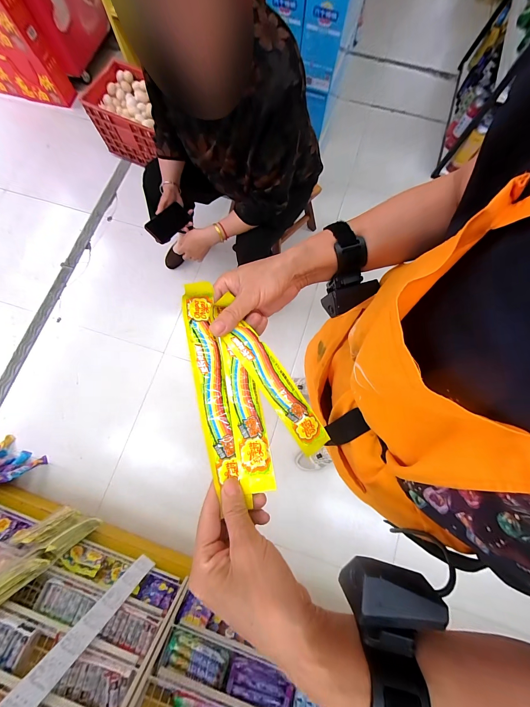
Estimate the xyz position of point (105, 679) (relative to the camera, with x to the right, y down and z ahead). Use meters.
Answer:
(-0.346, 0.702, 0.587)

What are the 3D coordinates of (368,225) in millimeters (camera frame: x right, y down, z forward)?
(117, -146, 313)

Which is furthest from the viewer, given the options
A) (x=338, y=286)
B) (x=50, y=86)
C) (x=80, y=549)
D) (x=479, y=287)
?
(x=50, y=86)

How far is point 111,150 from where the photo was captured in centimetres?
155.9

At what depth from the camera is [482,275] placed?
0.539 ft

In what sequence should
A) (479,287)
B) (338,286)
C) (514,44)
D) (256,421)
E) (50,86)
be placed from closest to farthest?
(479,287) < (256,421) < (338,286) < (514,44) < (50,86)

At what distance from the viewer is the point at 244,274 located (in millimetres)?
305

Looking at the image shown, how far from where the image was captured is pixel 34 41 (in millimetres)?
1474

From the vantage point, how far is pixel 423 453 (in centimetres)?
19.9

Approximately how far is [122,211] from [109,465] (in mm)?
1292

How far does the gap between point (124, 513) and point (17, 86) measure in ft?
8.206

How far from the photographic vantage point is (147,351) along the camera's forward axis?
4.268 feet

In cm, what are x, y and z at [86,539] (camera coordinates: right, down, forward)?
(-60.8, 62.8, 92.2)

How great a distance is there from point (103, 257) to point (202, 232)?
789 millimetres

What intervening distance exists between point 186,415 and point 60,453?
0.523 meters

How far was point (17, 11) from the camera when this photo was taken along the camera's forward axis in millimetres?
1420

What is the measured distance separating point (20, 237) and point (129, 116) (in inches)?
32.77

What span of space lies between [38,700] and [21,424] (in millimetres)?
1030

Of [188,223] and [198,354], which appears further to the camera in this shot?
[188,223]

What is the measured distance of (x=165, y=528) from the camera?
3.546ft

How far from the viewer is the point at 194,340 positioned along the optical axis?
289 millimetres

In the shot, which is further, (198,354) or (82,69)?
(82,69)
